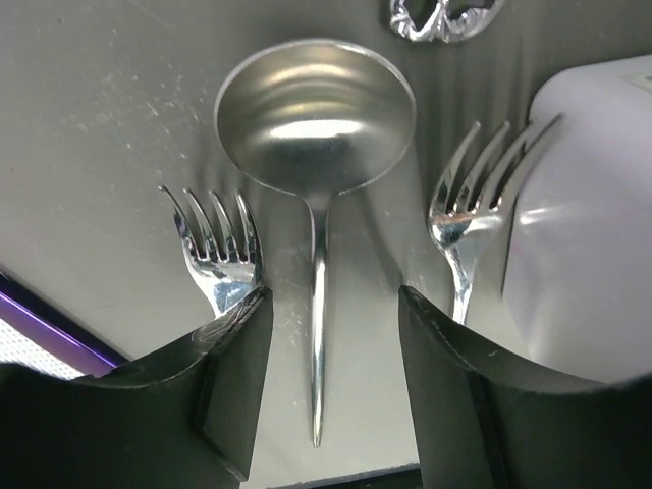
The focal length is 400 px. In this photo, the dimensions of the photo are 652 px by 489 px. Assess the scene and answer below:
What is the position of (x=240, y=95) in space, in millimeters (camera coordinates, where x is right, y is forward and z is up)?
(-23, 102, 38)

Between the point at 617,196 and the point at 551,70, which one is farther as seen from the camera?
the point at 551,70

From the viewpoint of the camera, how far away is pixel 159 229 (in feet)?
0.431

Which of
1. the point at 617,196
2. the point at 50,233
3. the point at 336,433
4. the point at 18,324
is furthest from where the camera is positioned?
the point at 336,433

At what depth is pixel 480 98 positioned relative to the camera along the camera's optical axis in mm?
107

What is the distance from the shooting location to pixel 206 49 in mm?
98

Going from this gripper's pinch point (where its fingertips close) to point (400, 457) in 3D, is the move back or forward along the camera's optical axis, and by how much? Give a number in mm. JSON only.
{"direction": "forward", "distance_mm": 93}

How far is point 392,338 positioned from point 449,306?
0.094ft

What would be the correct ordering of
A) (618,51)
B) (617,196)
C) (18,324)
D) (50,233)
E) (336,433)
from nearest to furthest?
(617,196)
(618,51)
(50,233)
(18,324)
(336,433)

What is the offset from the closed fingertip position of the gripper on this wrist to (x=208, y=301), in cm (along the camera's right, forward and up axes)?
(-4.8, 0.3, -0.2)

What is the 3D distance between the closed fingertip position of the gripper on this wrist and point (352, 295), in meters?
0.008

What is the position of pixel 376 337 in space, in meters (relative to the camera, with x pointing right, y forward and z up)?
(0.019, 0.169, -0.039)

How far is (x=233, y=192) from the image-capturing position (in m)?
0.123

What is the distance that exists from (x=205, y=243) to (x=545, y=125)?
108 mm

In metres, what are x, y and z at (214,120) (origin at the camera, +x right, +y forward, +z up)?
(-0.032, 0.109, 0.034)

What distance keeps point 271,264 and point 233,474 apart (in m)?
0.068

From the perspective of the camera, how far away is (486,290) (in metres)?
0.153

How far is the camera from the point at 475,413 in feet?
0.217

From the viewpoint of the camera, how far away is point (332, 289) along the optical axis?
151mm

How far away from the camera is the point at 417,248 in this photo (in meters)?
0.139

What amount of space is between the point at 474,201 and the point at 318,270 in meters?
0.058

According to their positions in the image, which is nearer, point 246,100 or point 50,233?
point 246,100

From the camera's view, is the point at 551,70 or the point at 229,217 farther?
the point at 229,217

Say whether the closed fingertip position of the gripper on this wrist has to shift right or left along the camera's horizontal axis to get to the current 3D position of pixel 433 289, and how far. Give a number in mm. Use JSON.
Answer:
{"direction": "right", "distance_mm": 38}

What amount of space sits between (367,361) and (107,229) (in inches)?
4.64

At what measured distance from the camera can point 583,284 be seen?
0.094 meters

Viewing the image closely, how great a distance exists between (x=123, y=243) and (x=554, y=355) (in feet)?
0.463
